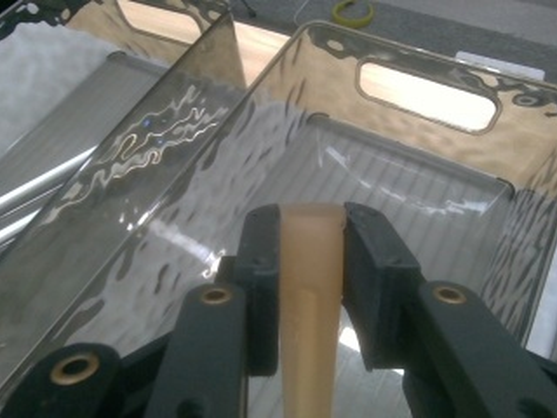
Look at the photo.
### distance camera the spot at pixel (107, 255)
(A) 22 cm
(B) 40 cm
A

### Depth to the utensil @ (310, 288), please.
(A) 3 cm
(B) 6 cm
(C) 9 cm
C

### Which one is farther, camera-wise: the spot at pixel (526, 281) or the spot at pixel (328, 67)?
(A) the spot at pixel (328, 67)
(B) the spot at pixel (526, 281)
A

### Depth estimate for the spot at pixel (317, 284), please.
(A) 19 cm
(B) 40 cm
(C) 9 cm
C

